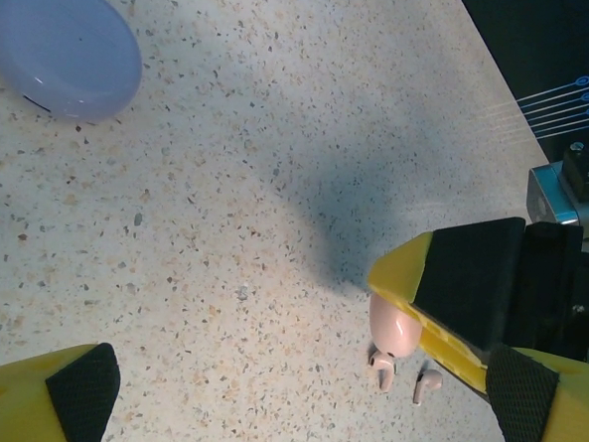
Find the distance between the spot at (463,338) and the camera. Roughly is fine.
It's 6 inches away.
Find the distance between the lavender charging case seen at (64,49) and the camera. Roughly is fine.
It's 5 inches away.
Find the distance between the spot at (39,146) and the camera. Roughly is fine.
It's 5 inches away.
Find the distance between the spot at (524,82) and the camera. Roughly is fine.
It's 22 inches away.
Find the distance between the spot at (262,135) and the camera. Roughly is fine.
It's 9 inches away.
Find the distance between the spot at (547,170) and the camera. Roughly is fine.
It's 8 inches away.
